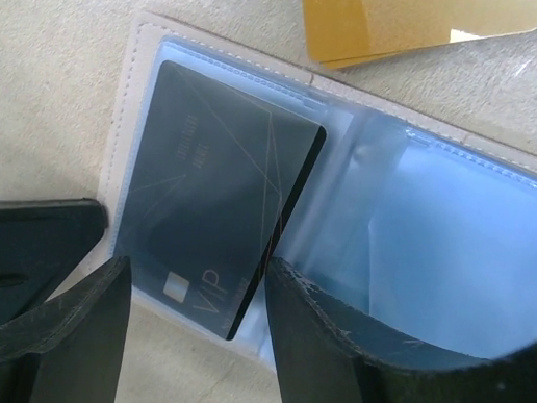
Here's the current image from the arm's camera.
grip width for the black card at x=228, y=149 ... 5.2cm
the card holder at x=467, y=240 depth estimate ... 13.0cm
